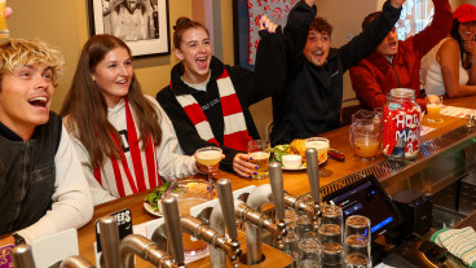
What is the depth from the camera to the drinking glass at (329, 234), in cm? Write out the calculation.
Edge pixels: (317, 235), (342, 235)
Physical span parallel to the image plane: about 7.4 cm
Span in pixels = 342 - 317 = 25 px
Focal length: about 510 px
Depth = focal length * physical span / span in pixels = 510 * 7.4 / 25 = 151.0 cm
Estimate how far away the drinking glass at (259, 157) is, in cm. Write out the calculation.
Edge pixels: (259, 139), (259, 179)
Physical span parallel to the image plane: about 17.0 cm
Span in pixels = 179 - 139 = 40 px
Depth = focal length * physical span / span in pixels = 510 * 17.0 / 40 = 216.8 cm
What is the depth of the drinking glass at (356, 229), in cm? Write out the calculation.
Edge pixels: (344, 227), (371, 227)
Physical span parallel to the image plane: about 7.8 cm
Span in pixels = 371 - 344 = 27 px
Depth = focal length * physical span / span in pixels = 510 * 7.8 / 27 = 147.3 cm
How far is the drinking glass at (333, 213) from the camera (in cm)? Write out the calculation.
Edge pixels: (323, 203), (341, 227)
Physical span parallel to the image plane: about 8.8 cm
Span in pixels = sqrt((341 - 323)^2 + (227 - 203)^2) = 30 px
Depth = focal length * physical span / span in pixels = 510 * 8.8 / 30 = 149.6 cm
